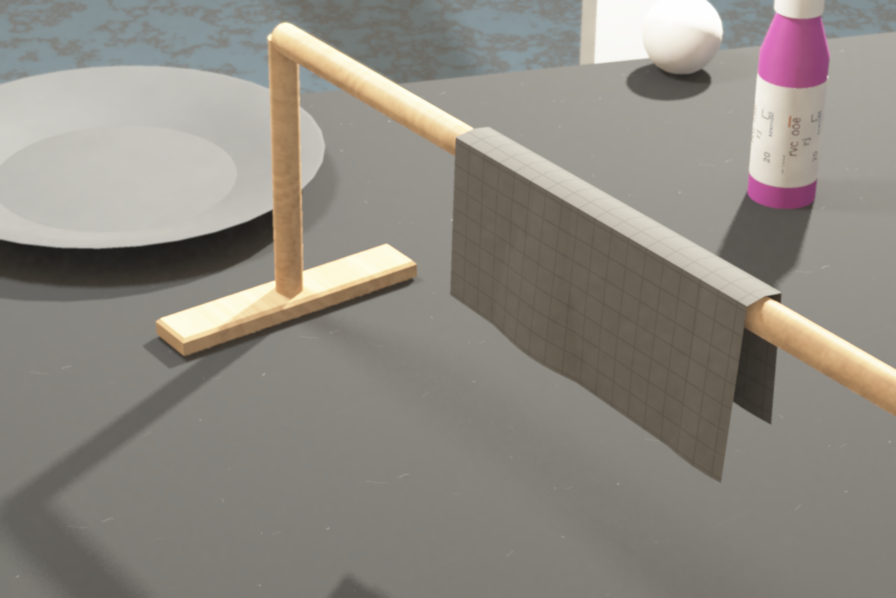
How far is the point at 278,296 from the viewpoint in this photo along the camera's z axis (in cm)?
128.6

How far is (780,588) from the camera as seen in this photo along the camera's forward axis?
1.068 meters

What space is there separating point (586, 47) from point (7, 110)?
1.391 m

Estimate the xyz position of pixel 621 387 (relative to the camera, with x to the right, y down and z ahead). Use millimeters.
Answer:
(80, 41, 1029)

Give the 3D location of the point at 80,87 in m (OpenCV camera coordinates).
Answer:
(-0.250, -0.144, 1.527)

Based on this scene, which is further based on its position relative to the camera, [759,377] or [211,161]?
[211,161]

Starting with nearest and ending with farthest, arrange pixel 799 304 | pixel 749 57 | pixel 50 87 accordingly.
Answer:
pixel 799 304
pixel 50 87
pixel 749 57

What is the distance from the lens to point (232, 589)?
3.484 ft

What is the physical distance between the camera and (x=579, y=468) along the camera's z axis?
3.791ft

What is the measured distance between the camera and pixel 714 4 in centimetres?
398.7

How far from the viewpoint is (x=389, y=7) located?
395.6cm

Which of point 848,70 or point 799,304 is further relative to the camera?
point 848,70

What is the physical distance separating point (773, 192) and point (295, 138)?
0.339 meters

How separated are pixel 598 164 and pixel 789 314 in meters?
0.541

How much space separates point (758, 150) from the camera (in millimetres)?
1410

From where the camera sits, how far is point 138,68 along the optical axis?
5.057ft

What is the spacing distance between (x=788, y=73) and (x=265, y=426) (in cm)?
41.3
